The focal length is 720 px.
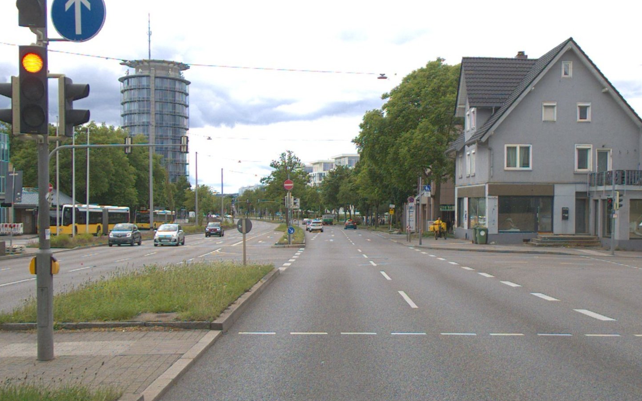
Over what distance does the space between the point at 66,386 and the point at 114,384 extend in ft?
2.97

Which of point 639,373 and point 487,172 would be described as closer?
point 639,373

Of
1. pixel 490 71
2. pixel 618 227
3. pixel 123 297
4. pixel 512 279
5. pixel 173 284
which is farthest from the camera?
pixel 490 71

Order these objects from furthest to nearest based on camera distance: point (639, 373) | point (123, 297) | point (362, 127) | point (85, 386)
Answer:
1. point (362, 127)
2. point (123, 297)
3. point (639, 373)
4. point (85, 386)

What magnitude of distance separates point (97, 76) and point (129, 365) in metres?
2.93

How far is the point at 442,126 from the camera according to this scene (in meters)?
59.5

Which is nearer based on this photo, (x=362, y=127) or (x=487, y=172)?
(x=487, y=172)

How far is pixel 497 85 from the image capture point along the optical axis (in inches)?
1865

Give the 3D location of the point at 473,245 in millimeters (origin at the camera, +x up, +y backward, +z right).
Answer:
(-2498, -41065, 8813)

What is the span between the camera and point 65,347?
337 inches

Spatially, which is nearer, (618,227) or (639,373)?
(639,373)

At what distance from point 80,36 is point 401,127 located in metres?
53.9

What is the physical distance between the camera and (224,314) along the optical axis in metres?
10.5

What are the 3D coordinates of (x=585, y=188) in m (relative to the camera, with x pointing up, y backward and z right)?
(0.71, -43.33, 16.29)

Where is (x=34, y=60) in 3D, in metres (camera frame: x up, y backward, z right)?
(1.37, -7.52, -2.93)

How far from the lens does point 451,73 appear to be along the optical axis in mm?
61202

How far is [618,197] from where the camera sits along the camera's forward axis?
36.5 metres

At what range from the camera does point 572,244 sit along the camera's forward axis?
136ft

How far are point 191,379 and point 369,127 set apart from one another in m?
56.5

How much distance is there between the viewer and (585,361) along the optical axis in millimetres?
7951

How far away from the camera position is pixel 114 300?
423 inches

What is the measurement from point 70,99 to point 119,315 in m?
3.45

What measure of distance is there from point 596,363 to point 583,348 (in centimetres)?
98
